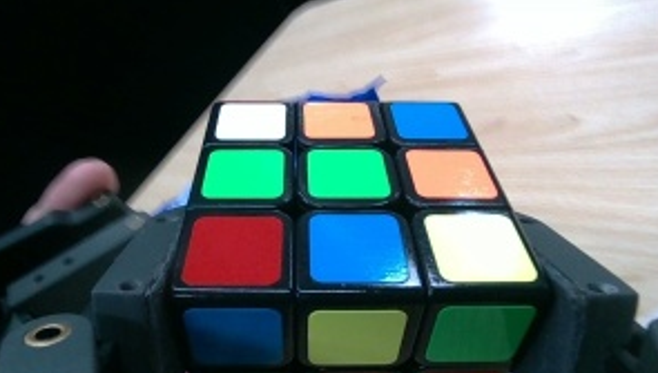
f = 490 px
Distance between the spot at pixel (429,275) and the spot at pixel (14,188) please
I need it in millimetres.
Best guess: 1086 mm.
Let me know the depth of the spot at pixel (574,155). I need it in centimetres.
Somewhere near 25.8 cm.
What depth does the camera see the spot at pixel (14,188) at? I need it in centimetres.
Maybe 94.2 cm.
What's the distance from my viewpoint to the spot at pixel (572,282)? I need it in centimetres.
That's 7.3 cm.
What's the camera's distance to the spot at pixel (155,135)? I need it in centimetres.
It's 115.4 cm away.
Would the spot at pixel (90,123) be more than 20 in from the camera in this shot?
yes
